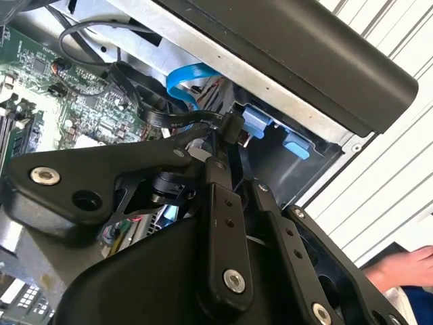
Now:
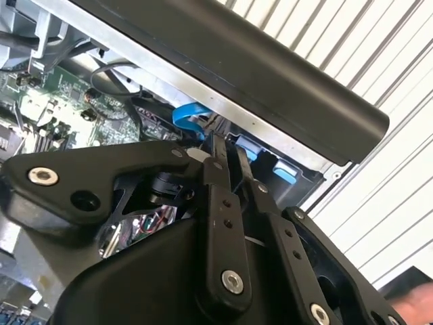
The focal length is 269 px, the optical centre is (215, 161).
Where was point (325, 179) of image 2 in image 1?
[343, 153]
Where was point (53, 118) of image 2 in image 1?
[14, 95]
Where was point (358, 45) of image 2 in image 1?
[357, 11]
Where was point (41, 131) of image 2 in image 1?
[1, 109]
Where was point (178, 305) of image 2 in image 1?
on the gripper
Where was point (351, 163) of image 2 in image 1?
[373, 133]
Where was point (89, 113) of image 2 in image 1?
[58, 88]
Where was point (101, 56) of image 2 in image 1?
[72, 11]
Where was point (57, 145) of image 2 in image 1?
[21, 126]
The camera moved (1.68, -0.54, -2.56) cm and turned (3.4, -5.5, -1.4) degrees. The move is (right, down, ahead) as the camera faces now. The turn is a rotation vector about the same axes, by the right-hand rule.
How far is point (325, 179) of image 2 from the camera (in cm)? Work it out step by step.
In image 1: (343, 153)
Lens distortion: small
With the camera's turn undone = (343, 153) rotated by (-3.4, 5.5, 1.4) degrees = (376, 173)
Parallax in x = 376 - 325 = 51 px
Pixels from centre = 376 - 215 = 161 px
Depth = (focal length * move right - pixels from centre * move ahead) / parallax = (269 * 1.68 - 161 * (-2.56)) / 51 = (451.92 - (-412.16)) / 51 = 864.08 / 51 = 16.9 cm
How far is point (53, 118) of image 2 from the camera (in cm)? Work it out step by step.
In image 1: (14, 95)
Lens distortion: small
With the camera's turn undone = (14, 95) rotated by (-3.4, 5.5, 1.4) degrees = (55, 111)
Parallax in y = 111 - 118 = -7 px, too small to triangulate
Estimated depth: about 34.4 cm
